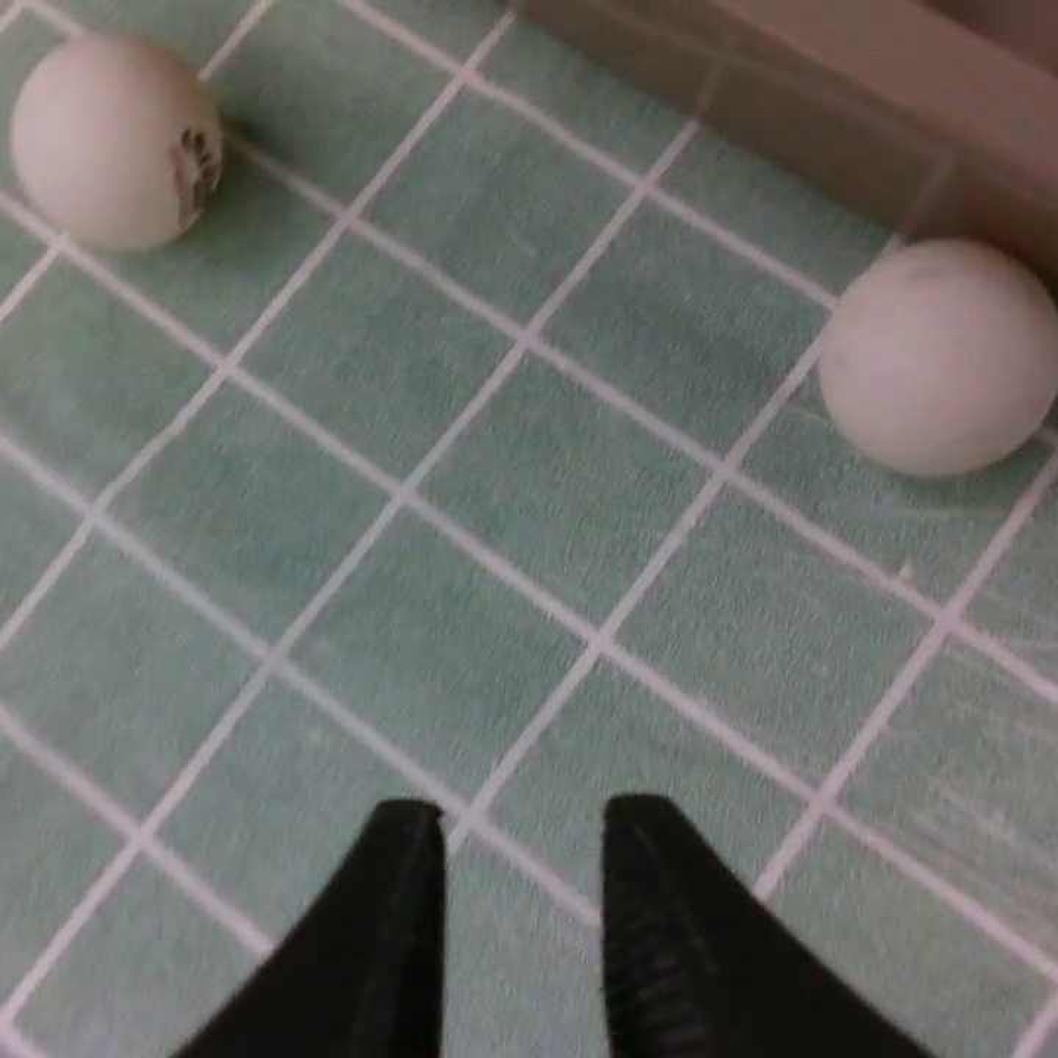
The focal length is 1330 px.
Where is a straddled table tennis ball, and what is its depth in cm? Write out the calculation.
Location: (947, 340)
Endpoints: (886, 466), (998, 251)
Size in the image = √((998 − 886)² + (466 − 251)²) = 242 px
Actual size ≈ 3.9 cm
Depth = focal length × actual size / size in the image = 1330 × 3.9 / 242 = 21.4 cm
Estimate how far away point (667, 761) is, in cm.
24.1
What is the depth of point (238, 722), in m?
0.25
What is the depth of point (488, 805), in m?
0.24
